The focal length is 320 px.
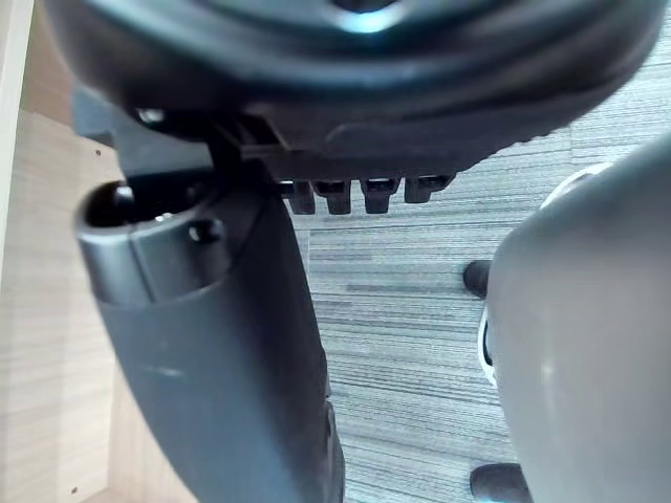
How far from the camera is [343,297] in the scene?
65.0 cm

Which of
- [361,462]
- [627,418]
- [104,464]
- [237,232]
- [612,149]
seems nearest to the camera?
[237,232]

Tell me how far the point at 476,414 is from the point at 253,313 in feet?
2.020

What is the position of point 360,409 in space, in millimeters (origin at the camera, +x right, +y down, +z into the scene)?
(35, 302, 620)

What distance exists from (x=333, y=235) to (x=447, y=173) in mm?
591

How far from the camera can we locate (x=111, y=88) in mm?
43

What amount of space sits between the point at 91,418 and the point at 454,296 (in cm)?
81.4

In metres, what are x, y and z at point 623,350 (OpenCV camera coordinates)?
(0.098, 0.033, 0.109)

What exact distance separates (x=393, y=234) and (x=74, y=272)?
25.95 inches

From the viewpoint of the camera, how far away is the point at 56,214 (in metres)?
0.613

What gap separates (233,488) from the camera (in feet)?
0.227

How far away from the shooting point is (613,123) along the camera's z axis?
0.522m

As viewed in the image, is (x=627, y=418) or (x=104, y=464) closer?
(x=627, y=418)

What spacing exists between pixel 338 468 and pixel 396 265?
527mm

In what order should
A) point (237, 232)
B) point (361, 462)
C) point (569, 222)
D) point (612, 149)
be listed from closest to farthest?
point (237, 232) < point (569, 222) < point (612, 149) < point (361, 462)

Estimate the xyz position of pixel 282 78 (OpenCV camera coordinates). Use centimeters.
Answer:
(-0.8, -2.3, 4.1)

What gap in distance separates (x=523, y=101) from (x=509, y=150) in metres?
0.613

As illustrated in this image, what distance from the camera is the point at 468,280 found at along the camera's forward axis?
0.558 metres

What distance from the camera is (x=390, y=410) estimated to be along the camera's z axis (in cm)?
60.0

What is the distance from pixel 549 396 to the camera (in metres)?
0.134

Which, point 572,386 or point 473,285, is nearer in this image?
point 572,386

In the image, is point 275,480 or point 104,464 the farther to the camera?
point 104,464

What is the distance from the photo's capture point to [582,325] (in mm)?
122
